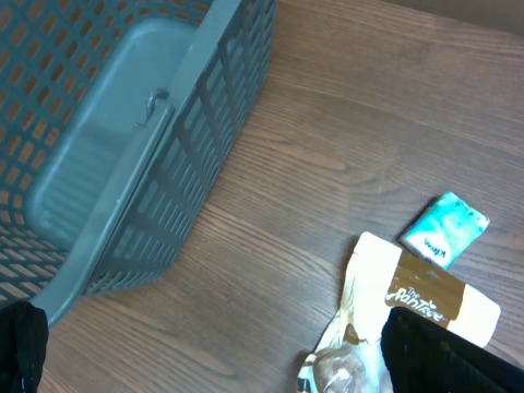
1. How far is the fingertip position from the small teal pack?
Roughly 38.3 centimetres.
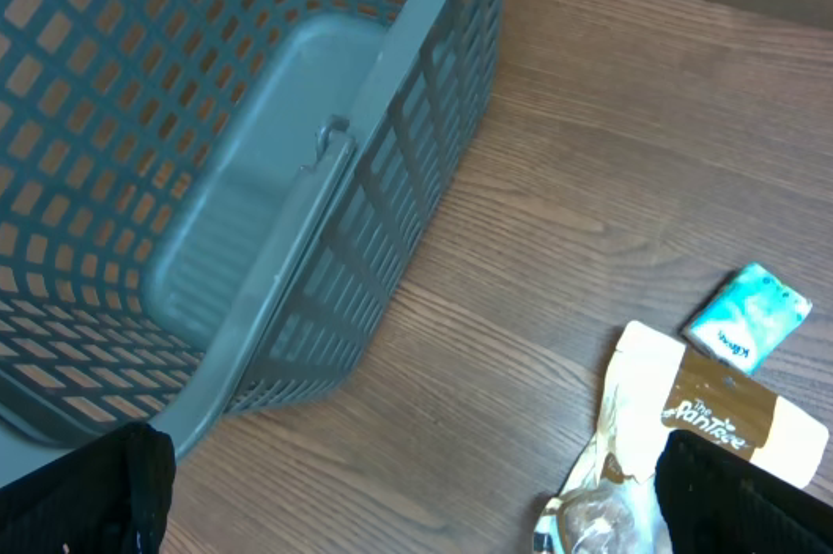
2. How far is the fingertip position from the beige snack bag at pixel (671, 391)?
Roughly 32.6 centimetres.
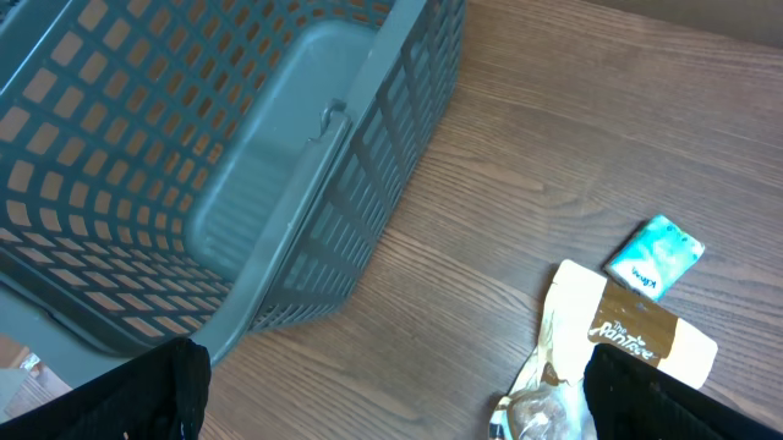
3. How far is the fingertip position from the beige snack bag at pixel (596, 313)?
Roughly 32.6 centimetres.
